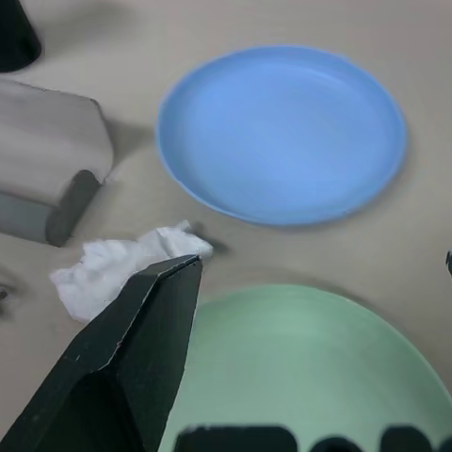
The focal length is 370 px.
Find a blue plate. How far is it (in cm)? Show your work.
Location: (282, 136)
Endpoints: (157, 135), (405, 135)
Span in pixels = 405 - 157 = 248 px
Actual span ≈ 18.2 cm
Distance = focal length × actual span / span in pixels = 370 × 18.2 / 248 = 27.2 cm
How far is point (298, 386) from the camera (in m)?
0.193
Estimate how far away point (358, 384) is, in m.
0.193
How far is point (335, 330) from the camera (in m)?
0.205
